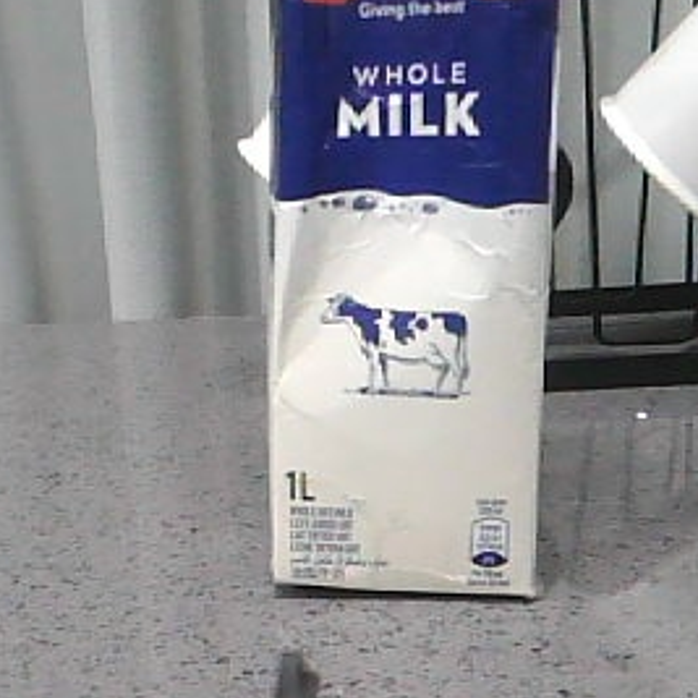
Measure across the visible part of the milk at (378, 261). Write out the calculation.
True size: about 6.9 cm
Opposite edges: (275, 261), (547, 261)
Size in the image = 547 - 275 = 272 px
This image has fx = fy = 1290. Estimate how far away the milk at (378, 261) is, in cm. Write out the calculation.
Depth = focal length * true size / size in the image = 1290 * 6.9 / 272 = 32.7 cm
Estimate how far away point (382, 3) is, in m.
0.313
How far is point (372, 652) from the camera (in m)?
0.343
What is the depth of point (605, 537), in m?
0.407
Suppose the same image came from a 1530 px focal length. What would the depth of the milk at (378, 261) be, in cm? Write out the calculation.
Depth = focal length * true size / size in the image = 1530 * 6.9 / 272 = 38.8 cm
